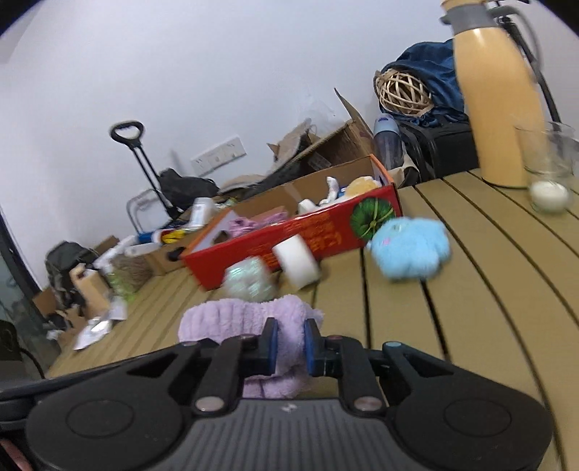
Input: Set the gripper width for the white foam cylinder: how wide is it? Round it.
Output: About 4cm.
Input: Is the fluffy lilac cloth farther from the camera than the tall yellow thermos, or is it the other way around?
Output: The tall yellow thermos.
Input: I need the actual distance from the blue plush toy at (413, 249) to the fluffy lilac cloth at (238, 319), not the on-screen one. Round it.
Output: About 18cm.
